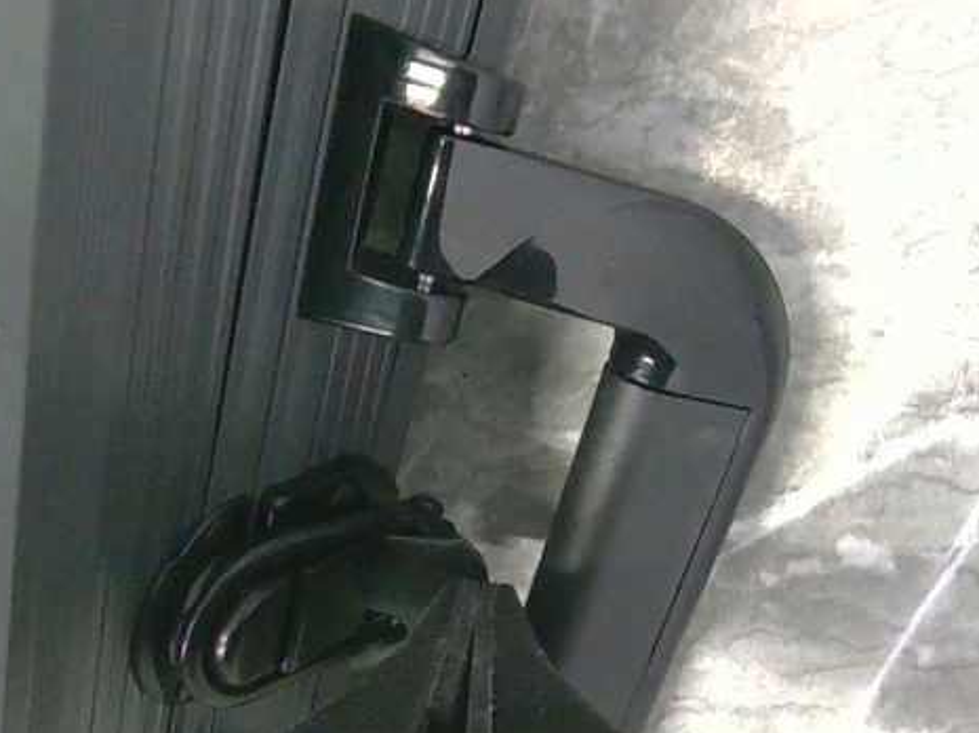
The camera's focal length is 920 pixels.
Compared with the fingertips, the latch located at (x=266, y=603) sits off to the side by 2.8 centimeters left.
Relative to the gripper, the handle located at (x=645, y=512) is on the right.
